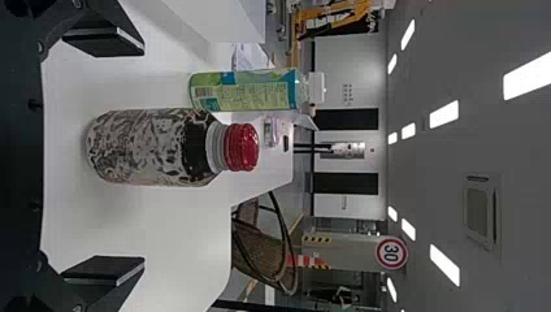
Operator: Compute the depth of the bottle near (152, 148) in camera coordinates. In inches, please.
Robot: 8
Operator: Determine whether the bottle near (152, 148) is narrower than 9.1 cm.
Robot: Yes
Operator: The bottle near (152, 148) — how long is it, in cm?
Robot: 13
